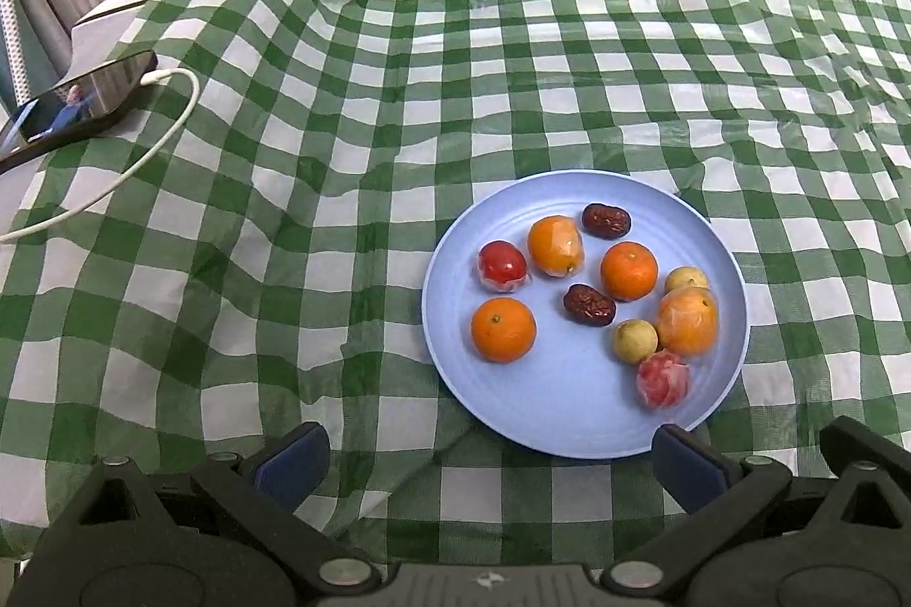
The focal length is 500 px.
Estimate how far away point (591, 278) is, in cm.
31.6
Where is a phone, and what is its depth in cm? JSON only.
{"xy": [92, 101], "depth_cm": 22.5}
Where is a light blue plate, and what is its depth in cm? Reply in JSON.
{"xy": [566, 399], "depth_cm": 28.0}
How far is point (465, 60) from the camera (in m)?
0.46
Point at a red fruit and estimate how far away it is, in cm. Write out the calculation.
Pixel: (662, 378)
Edges: (662, 350), (662, 406)
Apparent size = 406 - 350 = 56 px
Physical size: about 3.1 cm
Depth = focal length * physical size / apparent size = 500 * 3.1 / 56 = 27.7 cm
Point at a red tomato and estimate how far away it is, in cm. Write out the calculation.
Pixel: (502, 267)
Edges: (478, 271), (525, 262)
Apparent size = sqrt((525 - 478)^2 + (271 - 262)^2) = 48 px
Physical size: about 3.0 cm
Depth = focal length * physical size / apparent size = 500 * 3.0 / 48 = 31.2 cm
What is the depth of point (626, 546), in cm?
23.7
